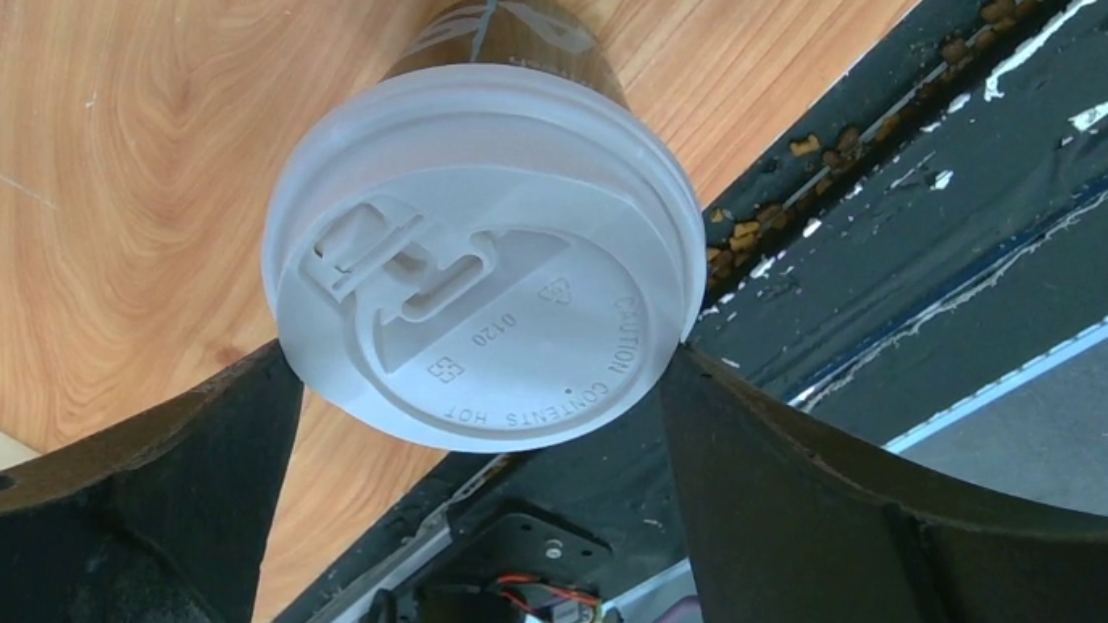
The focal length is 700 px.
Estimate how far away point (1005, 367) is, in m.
0.278
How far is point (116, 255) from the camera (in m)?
0.282
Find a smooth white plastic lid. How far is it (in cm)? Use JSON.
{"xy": [486, 252], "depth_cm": 12.4}
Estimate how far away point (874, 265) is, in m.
0.256
